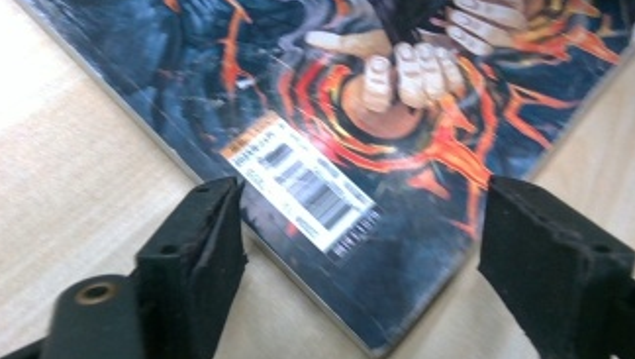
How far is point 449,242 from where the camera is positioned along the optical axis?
0.352 ft

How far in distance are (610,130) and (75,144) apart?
6.64 inches

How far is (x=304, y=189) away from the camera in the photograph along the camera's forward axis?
112 millimetres

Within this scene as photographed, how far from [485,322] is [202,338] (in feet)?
0.243

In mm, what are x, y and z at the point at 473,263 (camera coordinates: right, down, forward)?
(42, 23, 115)

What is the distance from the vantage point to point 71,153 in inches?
4.81

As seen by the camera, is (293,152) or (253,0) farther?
(253,0)

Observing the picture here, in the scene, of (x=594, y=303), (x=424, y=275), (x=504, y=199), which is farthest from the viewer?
(x=424, y=275)

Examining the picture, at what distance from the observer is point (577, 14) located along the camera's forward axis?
15.0 centimetres

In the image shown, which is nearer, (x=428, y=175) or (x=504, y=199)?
(x=504, y=199)

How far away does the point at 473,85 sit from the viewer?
0.434 feet

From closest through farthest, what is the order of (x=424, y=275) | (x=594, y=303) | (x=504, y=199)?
(x=594, y=303)
(x=504, y=199)
(x=424, y=275)

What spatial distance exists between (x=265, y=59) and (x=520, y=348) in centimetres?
10.7

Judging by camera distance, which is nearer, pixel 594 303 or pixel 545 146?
pixel 594 303

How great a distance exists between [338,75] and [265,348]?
79 mm

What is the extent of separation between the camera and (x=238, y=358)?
0.101m

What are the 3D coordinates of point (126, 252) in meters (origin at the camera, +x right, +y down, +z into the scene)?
(-0.049, 0.019, 0.111)

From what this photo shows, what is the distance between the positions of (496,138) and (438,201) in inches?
1.15

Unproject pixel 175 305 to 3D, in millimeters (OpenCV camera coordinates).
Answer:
(-21, 19, 64)

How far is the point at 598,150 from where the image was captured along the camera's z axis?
13.5cm

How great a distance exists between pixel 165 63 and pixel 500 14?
11.5 cm

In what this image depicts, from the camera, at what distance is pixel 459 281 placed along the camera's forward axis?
113 mm

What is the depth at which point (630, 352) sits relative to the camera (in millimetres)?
60
